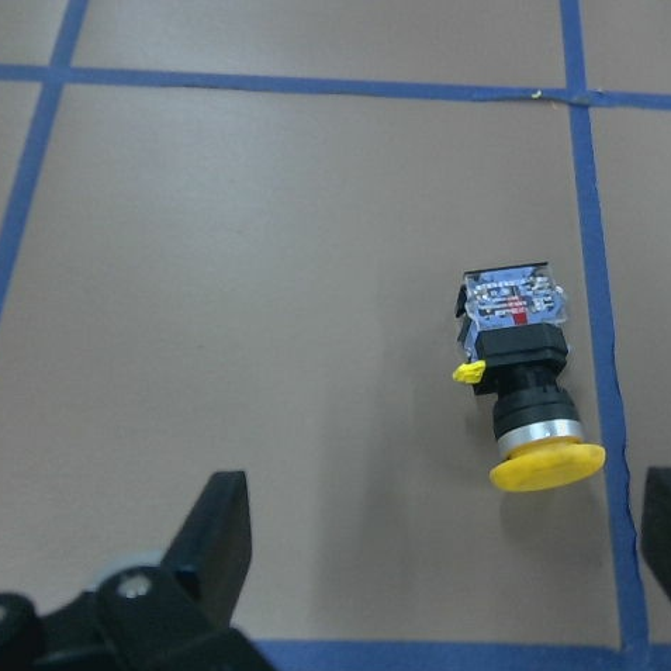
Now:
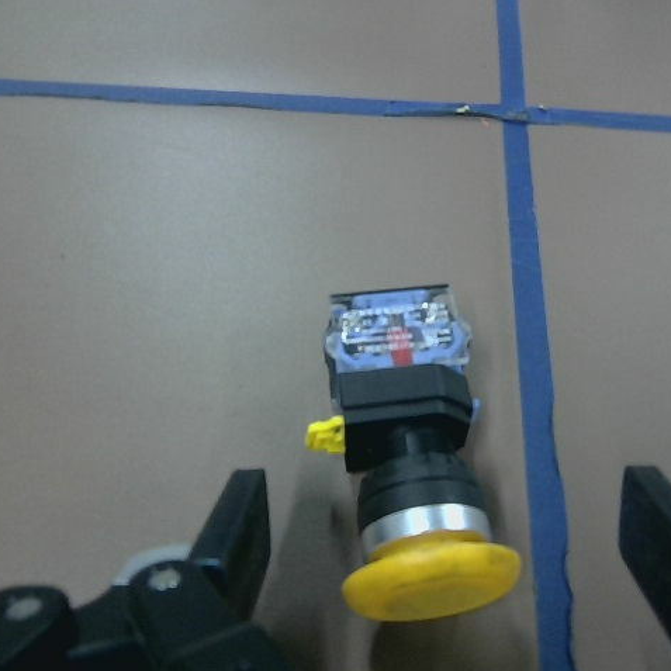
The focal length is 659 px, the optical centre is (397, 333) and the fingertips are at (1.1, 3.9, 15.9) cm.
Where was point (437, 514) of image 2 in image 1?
[552, 426]
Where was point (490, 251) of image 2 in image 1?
[563, 221]
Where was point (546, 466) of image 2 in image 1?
[610, 388]
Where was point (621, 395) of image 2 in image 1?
[665, 338]
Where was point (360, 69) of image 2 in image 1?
[447, 56]
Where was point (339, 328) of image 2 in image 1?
[474, 297]
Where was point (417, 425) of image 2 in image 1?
[532, 366]
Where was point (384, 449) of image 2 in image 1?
[511, 382]
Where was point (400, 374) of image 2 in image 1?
[520, 331]
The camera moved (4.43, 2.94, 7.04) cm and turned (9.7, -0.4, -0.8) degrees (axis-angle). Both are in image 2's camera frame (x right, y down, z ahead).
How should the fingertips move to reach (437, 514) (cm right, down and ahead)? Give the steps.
Match in image 1: (552, 426)
Lens distortion: small
Corrected for the turn = (552, 426) rotated by (-9.7, 0.4, 0.8) degrees = (561, 546)
Parallax in x = 561 - 437 = 124 px
Pixels from centre = 561 - 397 = 164 px
Depth = (focal length · move right - pixels from centre · move ahead) / parallax = (659 · 4.43 - 164 · 7.04) / 124 = (2919.37 - 1154.56) / 124 = 1764.81 / 124 = 14.2 cm
Right of the camera = (x - centre x) · depth / focal length = (437 - 397) · 14.2 / 659 = 0.9 cm
Down from the camera = (y - centre y) · depth / focal length = (514 - 333) · 14.2 / 659 = 3.9 cm
From the fingertips = (right, down, depth) - fingertips = (0.9, 3.9, 14.2) - (1.1, 3.9, 15.9) = (-0.2, 0.0, -1.7) cm
Between the fingers? yes
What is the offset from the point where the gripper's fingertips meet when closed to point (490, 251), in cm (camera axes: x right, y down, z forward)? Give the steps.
Match in image 1: (563, 221)
Lens distortion: small
Corrected for the turn = (563, 221) rotated by (-9.7, 0.4, 0.8) degrees = (566, 336)
Parallax in y = 336 - 251 = 85 px
Pixels from centre = 336 - 333 = 3 px
Depth = (focal length · move down - pixels from centre · move ahead) / parallax = (659 · 2.94 - 3 · 7.04) / 85 = (1937.46 - 21.12) / 85 = 1916.34 / 85 = 22.5 cm
Right of the camera = (x - centre x) · depth / focal length = (490 - 397) · 22.5 / 659 = 3.2 cm
Down from the camera = (y - centre y) · depth / focal length = (251 - 333) · 22.5 / 659 = -2.8 cm
From the fingertips = (right, down, depth) - fingertips = (3.2, -2.8, 22.5) - (1.1, 3.9, 15.9) = (2.1, -6.7, 6.6) cm
Between the fingers? no
